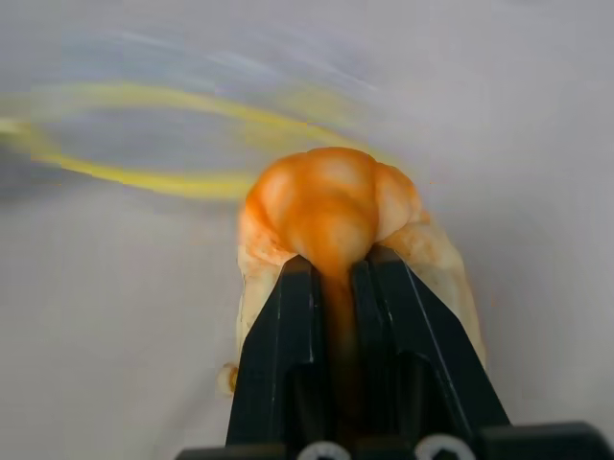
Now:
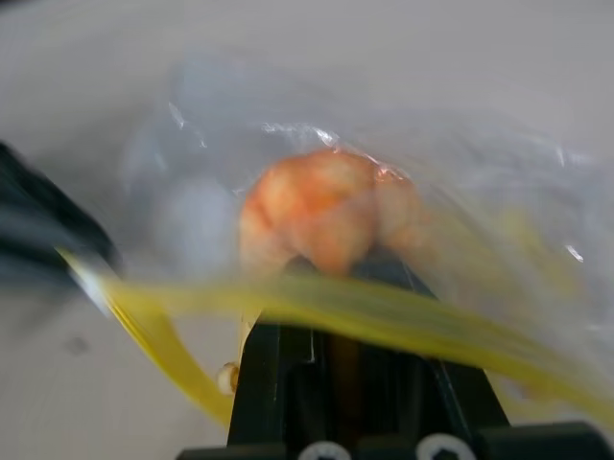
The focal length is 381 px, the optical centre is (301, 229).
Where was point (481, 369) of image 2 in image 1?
on the gripper
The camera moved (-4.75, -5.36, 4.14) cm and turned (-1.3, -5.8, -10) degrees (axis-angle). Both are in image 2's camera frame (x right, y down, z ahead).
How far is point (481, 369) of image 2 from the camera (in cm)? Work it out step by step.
In image 1: it moves with the camera, so can't triangulate
Estimated depth ~ 6.2 cm
